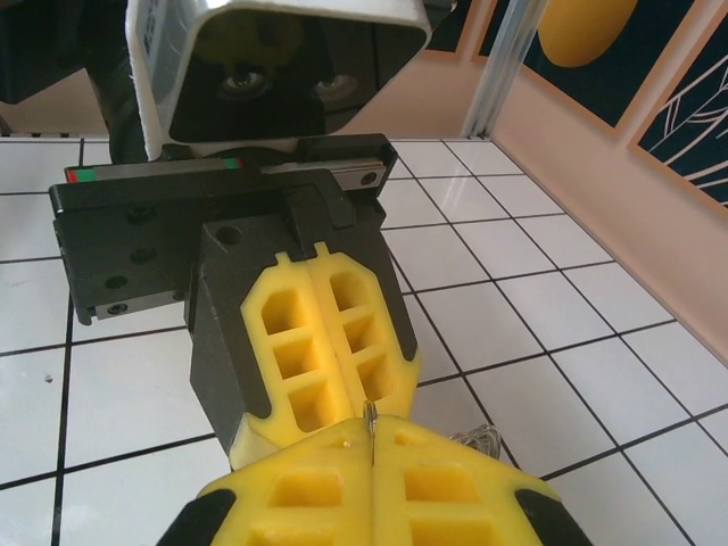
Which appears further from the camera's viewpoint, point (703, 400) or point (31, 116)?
point (31, 116)

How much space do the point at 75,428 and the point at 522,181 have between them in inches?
24.68

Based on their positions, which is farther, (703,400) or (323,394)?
(703,400)

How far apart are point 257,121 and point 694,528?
41.9cm

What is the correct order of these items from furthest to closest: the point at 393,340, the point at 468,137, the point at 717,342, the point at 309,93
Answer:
1. the point at 468,137
2. the point at 717,342
3. the point at 393,340
4. the point at 309,93

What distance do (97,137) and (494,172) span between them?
539 millimetres

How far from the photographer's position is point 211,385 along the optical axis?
117 mm

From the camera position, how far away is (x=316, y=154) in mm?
140

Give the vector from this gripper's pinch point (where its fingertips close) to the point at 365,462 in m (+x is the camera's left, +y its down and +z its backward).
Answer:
(0.002, -0.005, 0.022)

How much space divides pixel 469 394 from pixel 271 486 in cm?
33.6

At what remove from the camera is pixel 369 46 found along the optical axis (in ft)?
0.28

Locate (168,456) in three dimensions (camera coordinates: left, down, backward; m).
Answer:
(0.128, 0.118, -0.293)

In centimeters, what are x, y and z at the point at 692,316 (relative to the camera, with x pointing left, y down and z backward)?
(-39.2, 4.7, -53.0)

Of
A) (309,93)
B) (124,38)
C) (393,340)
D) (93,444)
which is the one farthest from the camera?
(93,444)

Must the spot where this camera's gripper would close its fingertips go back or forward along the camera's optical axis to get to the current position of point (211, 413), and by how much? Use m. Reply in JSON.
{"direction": "forward", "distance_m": 0.031}

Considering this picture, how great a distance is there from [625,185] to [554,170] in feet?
0.40

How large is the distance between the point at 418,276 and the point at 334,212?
354 millimetres

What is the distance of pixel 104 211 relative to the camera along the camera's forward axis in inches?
3.94

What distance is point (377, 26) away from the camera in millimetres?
82

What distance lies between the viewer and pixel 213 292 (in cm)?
10.2

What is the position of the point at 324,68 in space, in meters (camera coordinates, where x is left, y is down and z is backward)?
(0.008, -0.042, -0.091)

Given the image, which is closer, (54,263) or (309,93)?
(309,93)

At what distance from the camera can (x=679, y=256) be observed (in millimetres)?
536

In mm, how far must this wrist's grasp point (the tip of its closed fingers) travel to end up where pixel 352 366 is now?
23

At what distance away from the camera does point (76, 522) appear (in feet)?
0.84

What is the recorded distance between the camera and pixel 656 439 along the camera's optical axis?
38.4 centimetres

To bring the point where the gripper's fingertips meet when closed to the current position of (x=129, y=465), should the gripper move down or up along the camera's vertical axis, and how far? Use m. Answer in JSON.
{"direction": "down", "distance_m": 0.086}
